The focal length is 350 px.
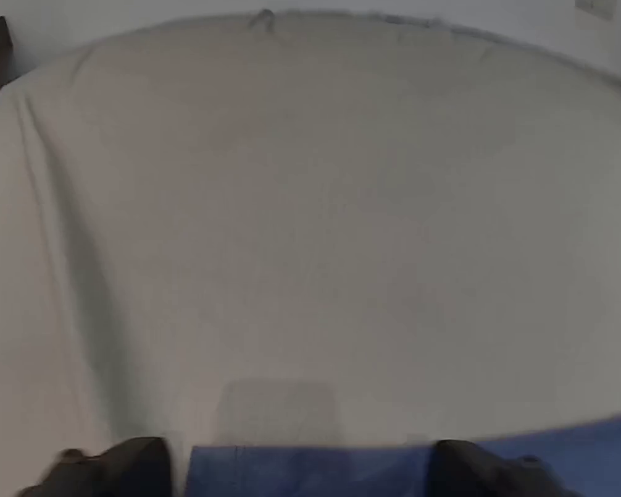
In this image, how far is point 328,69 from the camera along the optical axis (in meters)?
0.433

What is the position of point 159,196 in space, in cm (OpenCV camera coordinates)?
(-10.2, -3.7, 22.3)

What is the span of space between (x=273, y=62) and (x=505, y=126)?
32.1 centimetres

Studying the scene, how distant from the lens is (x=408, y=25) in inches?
31.51

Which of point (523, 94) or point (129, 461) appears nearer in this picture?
point (129, 461)

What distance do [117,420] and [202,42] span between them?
0.705 m

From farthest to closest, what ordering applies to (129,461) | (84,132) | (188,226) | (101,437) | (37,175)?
(84,132), (37,175), (188,226), (101,437), (129,461)

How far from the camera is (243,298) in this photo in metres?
0.161

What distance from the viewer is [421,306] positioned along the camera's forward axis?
0.158m

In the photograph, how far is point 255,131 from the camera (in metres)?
0.291

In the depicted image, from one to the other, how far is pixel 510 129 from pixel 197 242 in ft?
1.078

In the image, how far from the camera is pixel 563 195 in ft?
0.780

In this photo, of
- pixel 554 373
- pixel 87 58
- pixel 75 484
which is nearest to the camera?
pixel 75 484

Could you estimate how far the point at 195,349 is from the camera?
0.140m

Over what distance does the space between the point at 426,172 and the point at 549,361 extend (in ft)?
0.510

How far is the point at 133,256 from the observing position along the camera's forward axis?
181mm

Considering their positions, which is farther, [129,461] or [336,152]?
[336,152]

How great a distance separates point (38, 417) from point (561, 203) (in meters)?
0.351

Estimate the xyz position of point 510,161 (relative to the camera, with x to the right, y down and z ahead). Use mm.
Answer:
(172, -79, 269)

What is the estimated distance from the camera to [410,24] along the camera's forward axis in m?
0.828

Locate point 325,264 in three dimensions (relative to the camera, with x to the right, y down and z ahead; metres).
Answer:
(0.007, 0.008, 0.177)

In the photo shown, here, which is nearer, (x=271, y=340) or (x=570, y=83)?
(x=271, y=340)

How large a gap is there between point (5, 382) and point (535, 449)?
24.6cm
